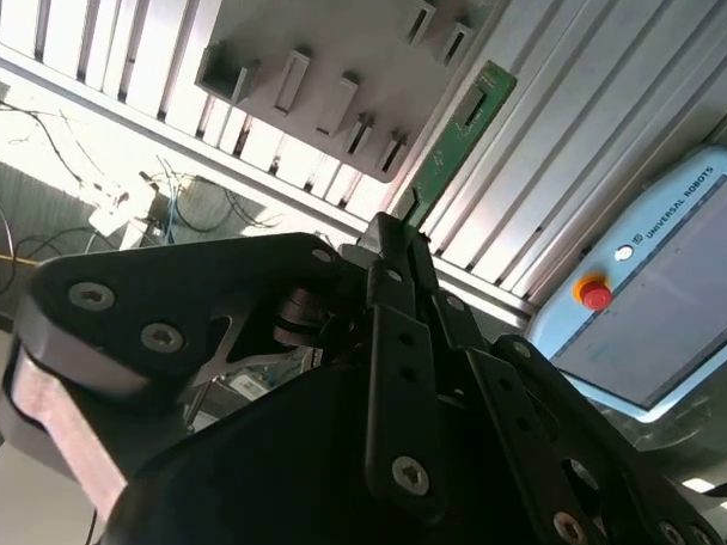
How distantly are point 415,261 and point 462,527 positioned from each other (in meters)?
0.086

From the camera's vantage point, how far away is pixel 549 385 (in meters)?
0.113

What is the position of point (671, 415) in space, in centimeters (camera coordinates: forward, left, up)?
(116.5, -76.8, -35.7)

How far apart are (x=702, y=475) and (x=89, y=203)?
2507 mm

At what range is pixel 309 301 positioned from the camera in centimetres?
11.2

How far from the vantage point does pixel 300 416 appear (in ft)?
0.248

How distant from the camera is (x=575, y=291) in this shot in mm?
494

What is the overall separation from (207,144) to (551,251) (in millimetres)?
382

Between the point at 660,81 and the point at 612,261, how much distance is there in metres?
0.170

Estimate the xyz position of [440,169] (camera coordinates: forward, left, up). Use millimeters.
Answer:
(159, -26, 35)

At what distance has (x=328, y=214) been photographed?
20.10 inches

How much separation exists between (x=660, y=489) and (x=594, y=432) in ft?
0.050

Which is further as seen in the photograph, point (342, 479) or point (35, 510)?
point (35, 510)

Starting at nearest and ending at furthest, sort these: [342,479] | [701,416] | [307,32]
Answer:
1. [342,479]
2. [307,32]
3. [701,416]

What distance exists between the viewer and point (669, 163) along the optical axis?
0.460m

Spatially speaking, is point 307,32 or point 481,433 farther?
point 307,32

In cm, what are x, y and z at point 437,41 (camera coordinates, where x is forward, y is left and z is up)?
(41.1, -6.4, 20.2)

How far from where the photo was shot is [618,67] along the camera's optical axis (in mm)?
419

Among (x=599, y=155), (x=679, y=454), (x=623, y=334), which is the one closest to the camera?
(x=599, y=155)

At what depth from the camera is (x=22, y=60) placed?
445 millimetres

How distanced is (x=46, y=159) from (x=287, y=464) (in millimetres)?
1650

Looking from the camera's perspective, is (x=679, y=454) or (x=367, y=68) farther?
(x=679, y=454)

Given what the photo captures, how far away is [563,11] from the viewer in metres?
0.399
